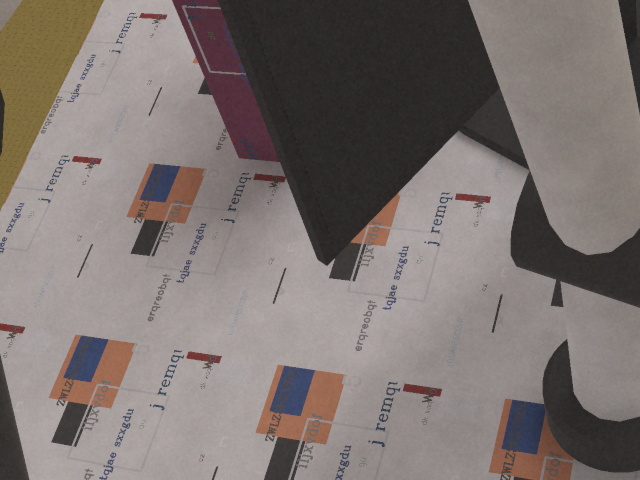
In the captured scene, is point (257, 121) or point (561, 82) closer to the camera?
point (561, 82)

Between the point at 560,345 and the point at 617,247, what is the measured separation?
200 millimetres

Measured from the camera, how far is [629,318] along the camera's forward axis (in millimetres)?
669

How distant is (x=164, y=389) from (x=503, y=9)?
0.51 meters

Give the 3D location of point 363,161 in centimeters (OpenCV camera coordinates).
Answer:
(2.5, -4.5, 74.6)

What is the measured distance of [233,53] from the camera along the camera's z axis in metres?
0.88

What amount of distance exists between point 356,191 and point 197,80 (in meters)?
0.33

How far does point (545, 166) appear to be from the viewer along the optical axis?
54.6 centimetres

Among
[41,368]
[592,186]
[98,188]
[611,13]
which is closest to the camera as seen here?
[611,13]

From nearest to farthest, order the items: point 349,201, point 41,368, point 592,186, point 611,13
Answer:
point 611,13 → point 592,186 → point 349,201 → point 41,368

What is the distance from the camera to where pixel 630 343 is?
0.69 metres

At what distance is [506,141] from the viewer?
927 mm

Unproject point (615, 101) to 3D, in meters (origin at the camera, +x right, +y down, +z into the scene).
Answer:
(0.115, -0.054, 0.505)

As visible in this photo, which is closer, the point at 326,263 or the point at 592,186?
the point at 592,186

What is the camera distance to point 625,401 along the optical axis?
2.427 feet

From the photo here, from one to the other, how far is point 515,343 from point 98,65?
0.44 meters

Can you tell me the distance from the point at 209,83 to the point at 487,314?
25.4 centimetres

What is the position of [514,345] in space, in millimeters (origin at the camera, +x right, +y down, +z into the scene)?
(126, 68, 842)

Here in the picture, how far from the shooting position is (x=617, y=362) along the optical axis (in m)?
0.70

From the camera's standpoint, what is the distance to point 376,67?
710mm

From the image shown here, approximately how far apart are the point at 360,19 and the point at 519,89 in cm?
20.4

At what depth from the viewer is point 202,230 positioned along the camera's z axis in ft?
3.13

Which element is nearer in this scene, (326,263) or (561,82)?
(561,82)
